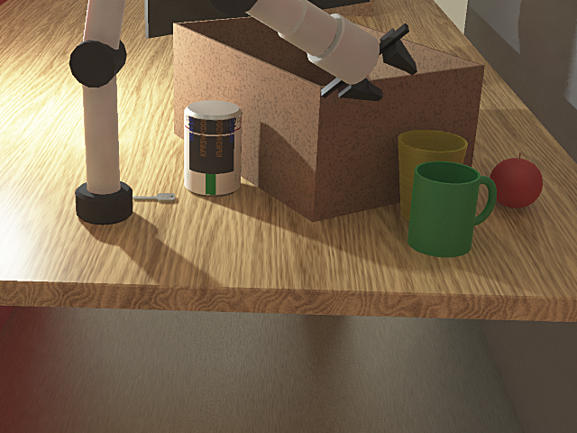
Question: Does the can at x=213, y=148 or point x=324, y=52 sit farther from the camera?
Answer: The can at x=213, y=148.

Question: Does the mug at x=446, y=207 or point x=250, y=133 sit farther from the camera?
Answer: Point x=250, y=133.

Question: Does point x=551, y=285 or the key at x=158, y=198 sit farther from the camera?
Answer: The key at x=158, y=198.

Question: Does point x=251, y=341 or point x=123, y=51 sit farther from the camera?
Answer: Point x=251, y=341.

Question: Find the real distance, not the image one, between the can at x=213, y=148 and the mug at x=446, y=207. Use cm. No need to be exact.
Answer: Approximately 31 cm.

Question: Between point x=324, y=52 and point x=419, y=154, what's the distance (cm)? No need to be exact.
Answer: Approximately 20 cm.

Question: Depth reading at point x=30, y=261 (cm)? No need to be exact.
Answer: Approximately 101 cm.

